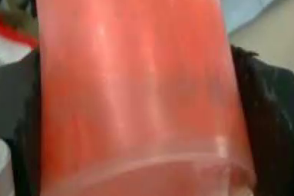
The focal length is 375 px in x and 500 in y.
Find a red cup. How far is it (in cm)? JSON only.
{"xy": [127, 18], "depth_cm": 10.1}
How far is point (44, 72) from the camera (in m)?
0.113
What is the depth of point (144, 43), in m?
0.100
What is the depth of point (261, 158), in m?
0.106
